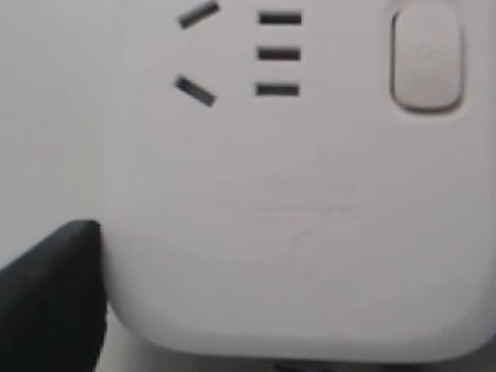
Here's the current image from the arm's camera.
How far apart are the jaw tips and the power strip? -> approximately 3.0 centimetres
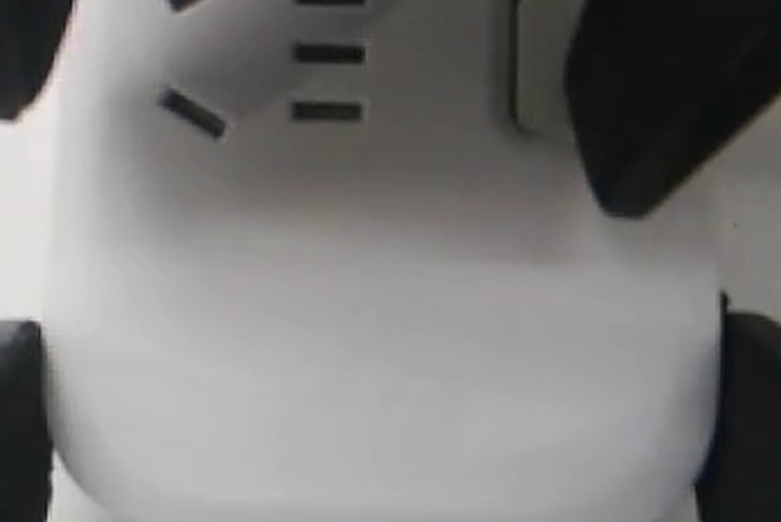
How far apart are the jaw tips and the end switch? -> approximately 4.4 centimetres
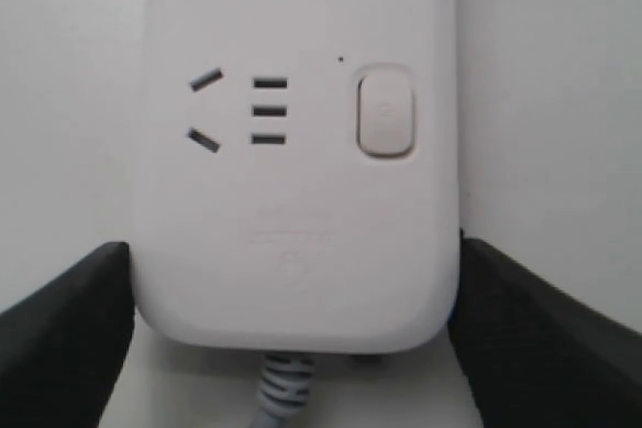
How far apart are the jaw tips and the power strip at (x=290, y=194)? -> approximately 2.5 centimetres
